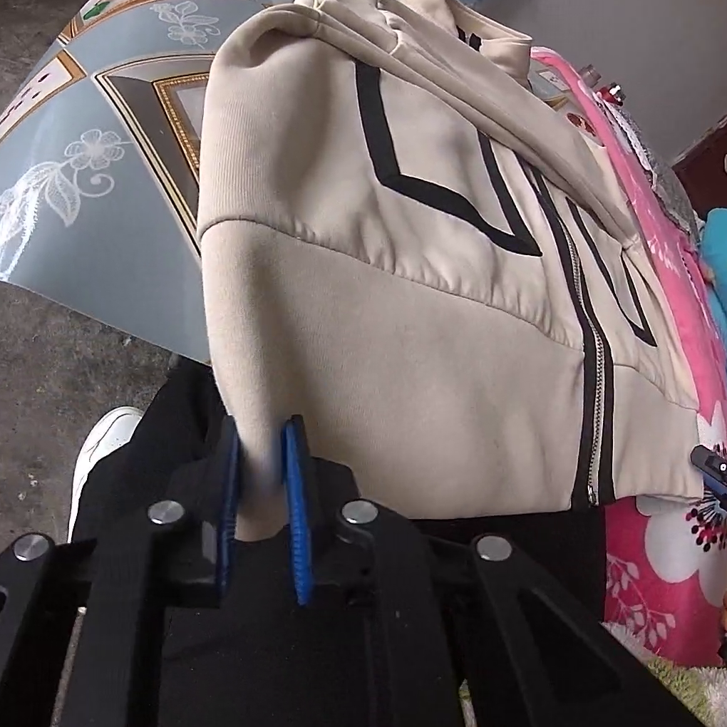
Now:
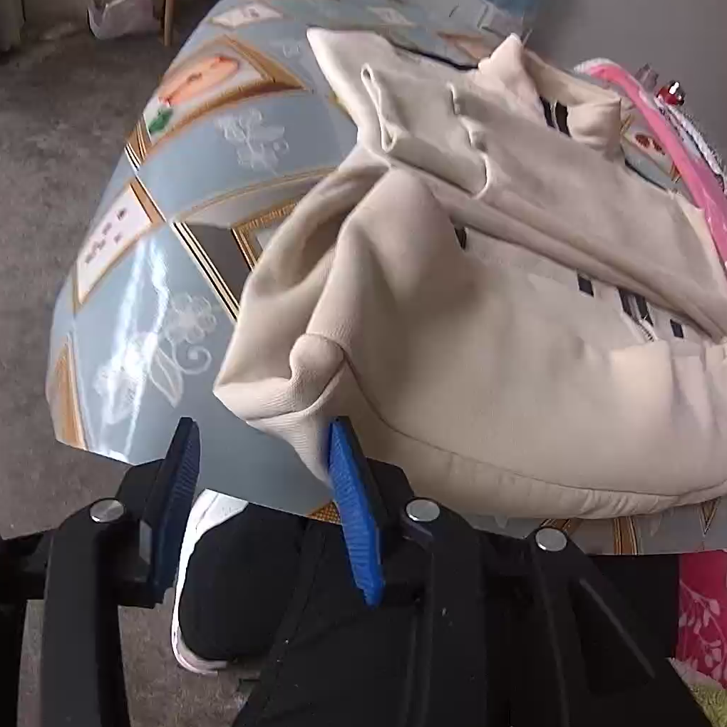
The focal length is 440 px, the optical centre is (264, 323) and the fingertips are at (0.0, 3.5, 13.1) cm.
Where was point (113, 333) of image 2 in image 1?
[15, 169]
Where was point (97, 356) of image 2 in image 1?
out of view
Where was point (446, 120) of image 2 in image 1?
[369, 7]
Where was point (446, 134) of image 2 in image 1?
[367, 14]
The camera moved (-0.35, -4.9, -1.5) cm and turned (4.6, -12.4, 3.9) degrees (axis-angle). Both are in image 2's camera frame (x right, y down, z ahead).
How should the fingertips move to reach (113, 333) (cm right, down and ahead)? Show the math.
Same point in image 1: (15, 169)
Lens distortion: too large to triangulate
Depth by eye ≈ 18.9 cm
Right of the camera ≈ -6.7 cm
Down from the camera ≈ 0.4 cm
From the fingertips = (right, down, depth) - fingertips = (-6.7, 0.4, 18.9) - (0.0, 3.5, 13.1) = (-6.7, -3.1, 5.8) cm
Would the fingertips close on that exact spot? no
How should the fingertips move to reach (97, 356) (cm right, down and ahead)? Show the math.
Same point in image 1: out of view, so can't triangulate
Depth by eye ≈ 18.8 cm
Right of the camera ≈ -7.5 cm
Down from the camera ≈ 1.5 cm
From the fingertips = (right, down, depth) - fingertips = (-7.5, 1.5, 18.8) - (0.0, 3.5, 13.1) = (-7.5, -2.0, 5.7) cm
Would the fingertips close on that exact spot? no
